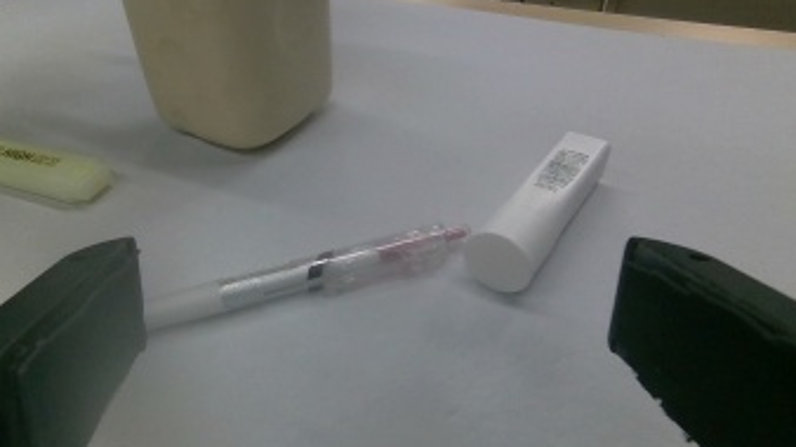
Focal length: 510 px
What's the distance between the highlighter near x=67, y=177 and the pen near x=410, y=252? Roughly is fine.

Around 16cm, point to point.

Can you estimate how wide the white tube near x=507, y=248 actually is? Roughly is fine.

Looks like 2cm.

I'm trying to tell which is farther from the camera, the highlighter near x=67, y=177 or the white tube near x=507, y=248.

The highlighter sits farther back.

